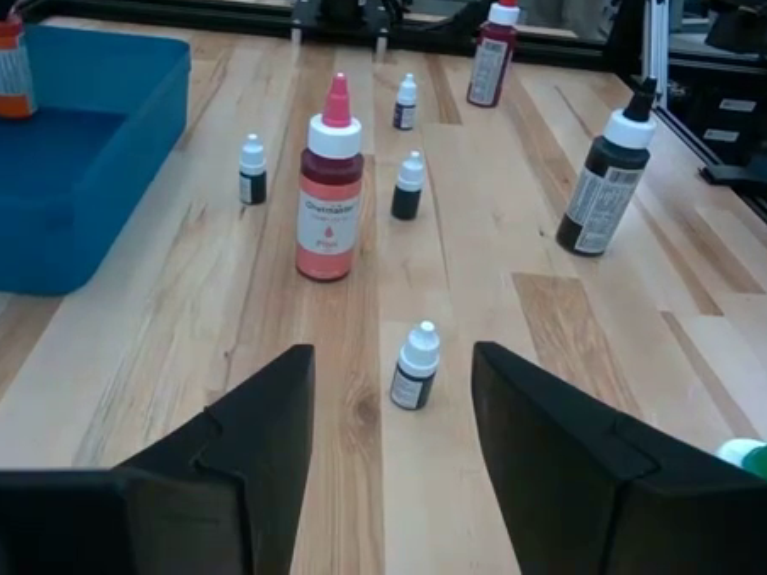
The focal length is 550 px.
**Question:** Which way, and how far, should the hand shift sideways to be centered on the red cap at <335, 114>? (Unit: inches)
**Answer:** Estimate: 0.7 inches to the left.

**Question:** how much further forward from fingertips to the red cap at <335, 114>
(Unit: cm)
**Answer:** 19.7 centimeters from the fingertips.

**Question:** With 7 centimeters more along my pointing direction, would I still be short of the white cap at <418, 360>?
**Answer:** yes

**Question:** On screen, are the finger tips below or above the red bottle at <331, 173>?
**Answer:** The finger tips appear below the red bottle at <331, 173> in the photo.

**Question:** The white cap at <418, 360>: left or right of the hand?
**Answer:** Pretty sure it's right.

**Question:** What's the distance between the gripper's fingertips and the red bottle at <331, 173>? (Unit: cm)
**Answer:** Looks like 19.7 centimeters.

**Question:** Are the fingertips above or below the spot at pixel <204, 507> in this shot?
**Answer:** In the shot, the fingertips are above the spot at pixel <204, 507>.

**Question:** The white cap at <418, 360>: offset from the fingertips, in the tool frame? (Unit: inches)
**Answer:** It's 0.8 inches to the right, 2.6 inches down and 5.0 inches forward in the gripper's frame.

